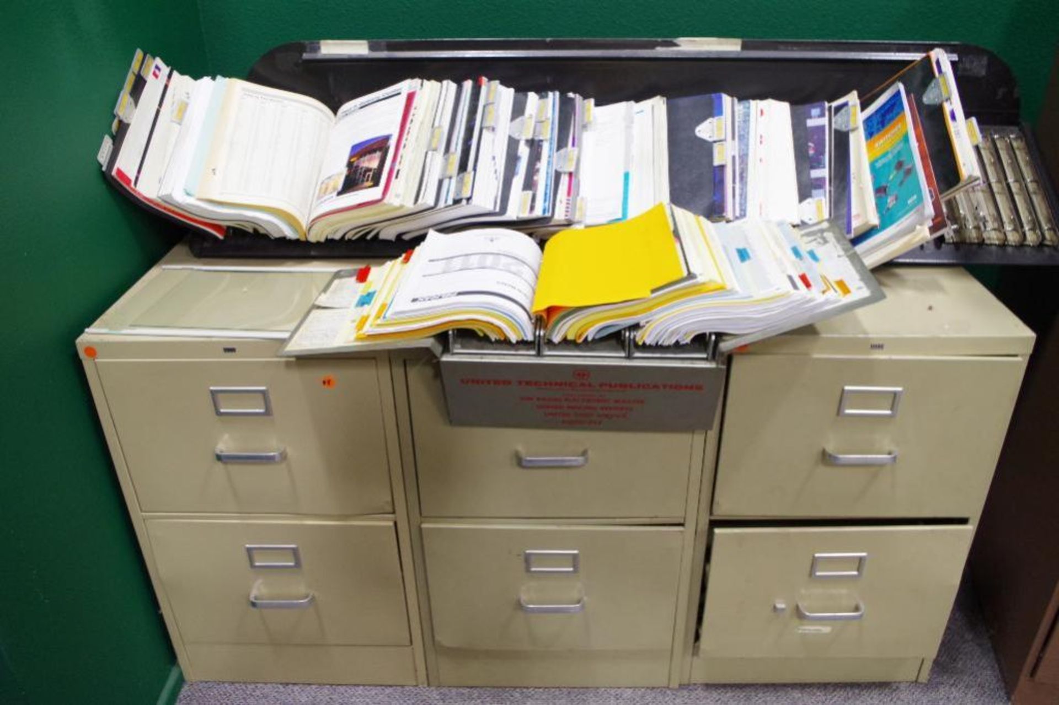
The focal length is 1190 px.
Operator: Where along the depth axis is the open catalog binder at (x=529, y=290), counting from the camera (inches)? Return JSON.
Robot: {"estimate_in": 64.3}
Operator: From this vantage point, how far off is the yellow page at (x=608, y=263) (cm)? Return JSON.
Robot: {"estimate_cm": 162.3}
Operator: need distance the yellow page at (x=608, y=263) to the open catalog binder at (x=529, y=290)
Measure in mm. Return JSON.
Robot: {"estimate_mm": 113}
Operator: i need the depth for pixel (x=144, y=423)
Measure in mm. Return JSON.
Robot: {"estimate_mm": 1741}
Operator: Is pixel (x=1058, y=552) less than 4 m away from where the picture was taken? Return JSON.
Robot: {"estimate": true}
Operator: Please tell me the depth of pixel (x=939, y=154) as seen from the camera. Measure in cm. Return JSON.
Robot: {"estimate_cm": 175.7}
